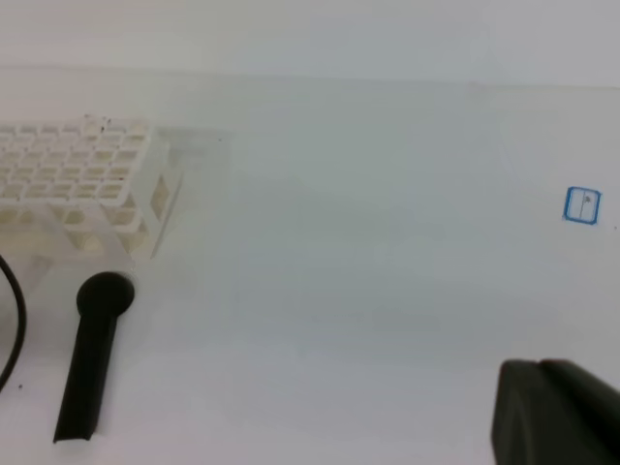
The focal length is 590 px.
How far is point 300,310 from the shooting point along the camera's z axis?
1.409ft

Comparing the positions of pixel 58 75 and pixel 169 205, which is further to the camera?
pixel 58 75

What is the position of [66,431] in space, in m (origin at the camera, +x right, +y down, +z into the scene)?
(-0.143, 0.112, 0.366)

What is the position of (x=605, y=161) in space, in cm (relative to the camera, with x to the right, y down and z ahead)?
(26.3, -7.6, 50.9)

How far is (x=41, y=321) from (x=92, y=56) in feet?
1.137

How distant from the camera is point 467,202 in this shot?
48.8 centimetres

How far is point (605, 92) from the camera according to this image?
0.565 metres

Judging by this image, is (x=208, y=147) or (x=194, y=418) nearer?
(x=194, y=418)

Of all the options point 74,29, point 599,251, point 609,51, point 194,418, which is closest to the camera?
point 194,418

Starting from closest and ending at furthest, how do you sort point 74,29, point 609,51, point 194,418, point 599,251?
point 194,418 → point 599,251 → point 609,51 → point 74,29

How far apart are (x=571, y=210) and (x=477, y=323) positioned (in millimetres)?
139

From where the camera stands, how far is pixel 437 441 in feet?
1.196

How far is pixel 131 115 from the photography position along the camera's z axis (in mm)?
595

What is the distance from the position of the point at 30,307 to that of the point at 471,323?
32.2 cm

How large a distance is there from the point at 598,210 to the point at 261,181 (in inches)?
10.91

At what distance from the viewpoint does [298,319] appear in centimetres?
42.5

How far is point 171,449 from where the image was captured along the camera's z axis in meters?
0.369

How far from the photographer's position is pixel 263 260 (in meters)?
0.460

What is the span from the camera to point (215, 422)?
379 millimetres

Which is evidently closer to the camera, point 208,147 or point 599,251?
point 599,251

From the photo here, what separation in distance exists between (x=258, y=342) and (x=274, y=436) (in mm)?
69

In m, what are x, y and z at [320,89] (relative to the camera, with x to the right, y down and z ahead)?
(0.021, -0.161, 0.594)

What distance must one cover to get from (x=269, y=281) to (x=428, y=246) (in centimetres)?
12.7
